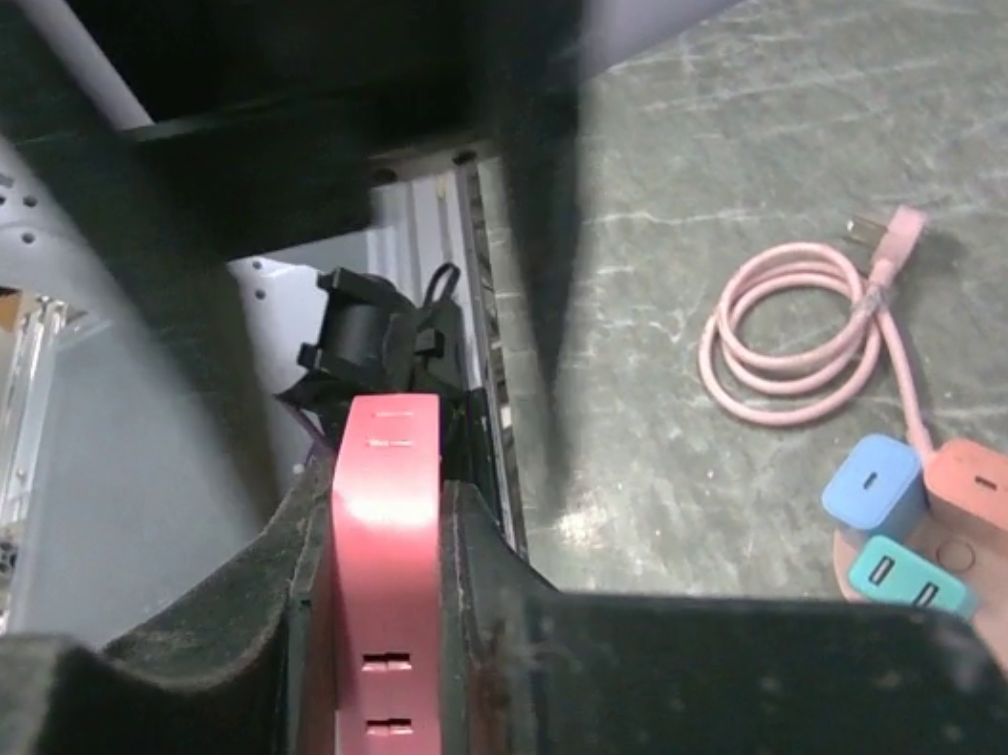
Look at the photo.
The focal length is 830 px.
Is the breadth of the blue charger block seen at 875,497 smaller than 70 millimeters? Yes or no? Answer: Yes.
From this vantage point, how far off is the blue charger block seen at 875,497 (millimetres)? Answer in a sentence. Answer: In camera coordinates, the blue charger block seen at 875,497 has a depth of 354 millimeters.
